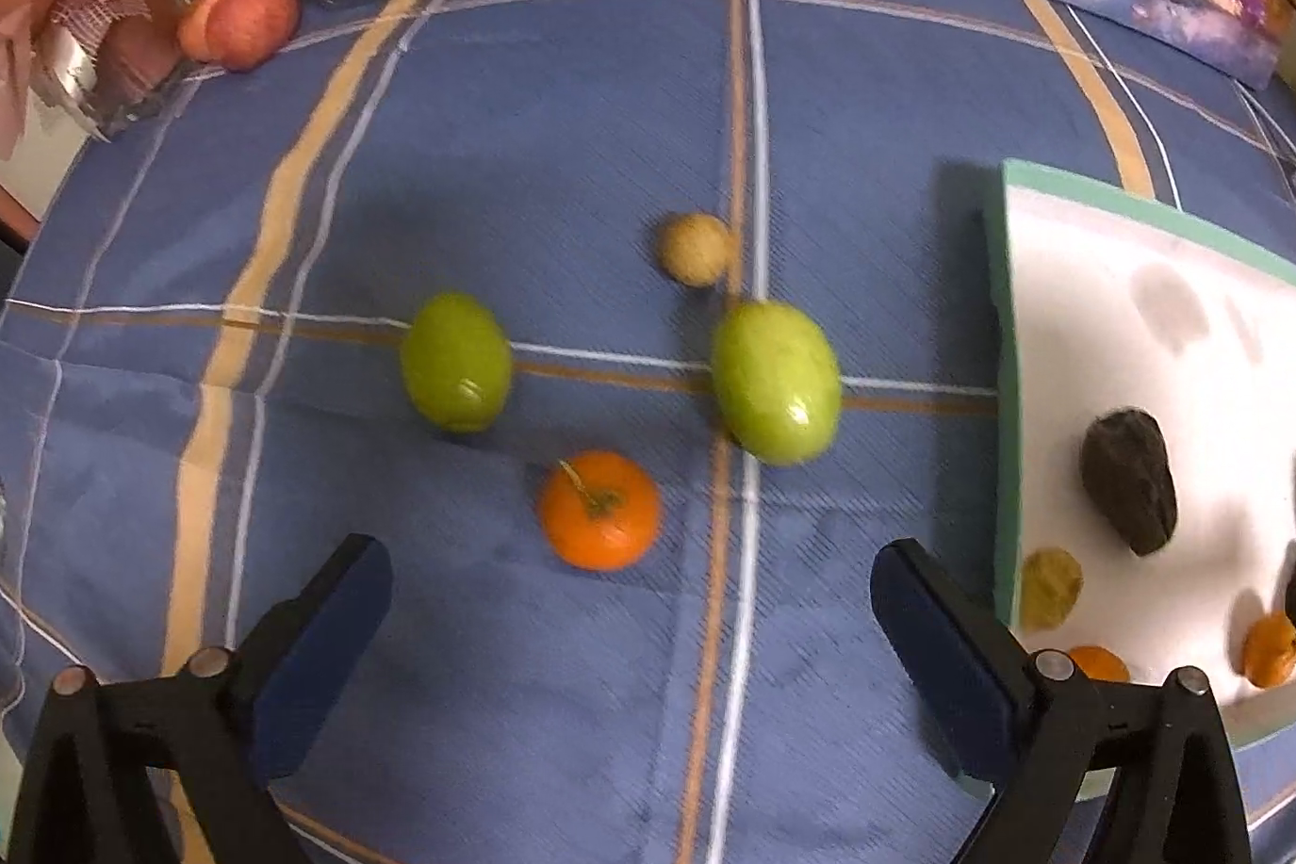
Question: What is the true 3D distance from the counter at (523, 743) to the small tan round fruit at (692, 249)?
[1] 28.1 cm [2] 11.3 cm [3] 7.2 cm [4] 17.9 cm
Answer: 4

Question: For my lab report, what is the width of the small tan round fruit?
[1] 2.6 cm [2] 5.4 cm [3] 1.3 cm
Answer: 1

